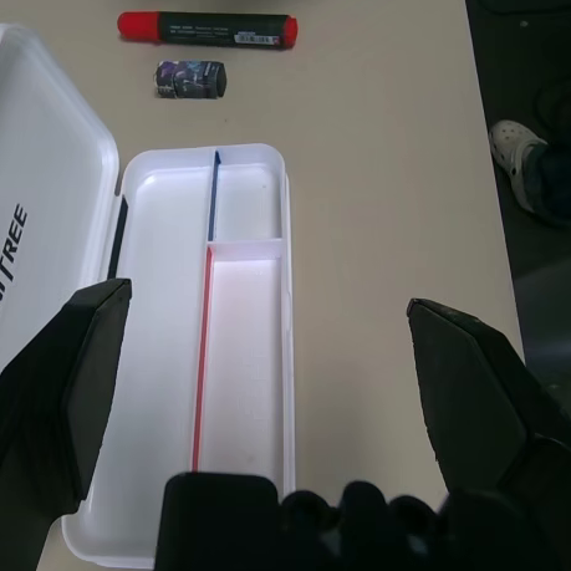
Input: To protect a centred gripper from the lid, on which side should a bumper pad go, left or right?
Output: left
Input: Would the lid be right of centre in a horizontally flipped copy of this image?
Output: yes
